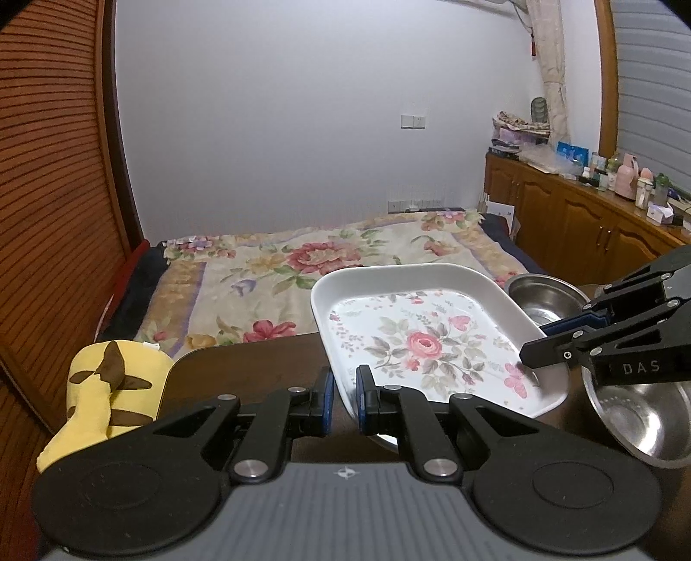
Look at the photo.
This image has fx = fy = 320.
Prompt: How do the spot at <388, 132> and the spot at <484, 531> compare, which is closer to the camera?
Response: spot at <484, 531>

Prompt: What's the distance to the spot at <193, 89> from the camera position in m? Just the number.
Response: 1.41

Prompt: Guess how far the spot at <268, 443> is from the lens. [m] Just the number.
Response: 0.07

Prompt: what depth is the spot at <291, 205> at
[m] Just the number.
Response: 1.94

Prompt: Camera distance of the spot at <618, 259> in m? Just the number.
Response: 1.06

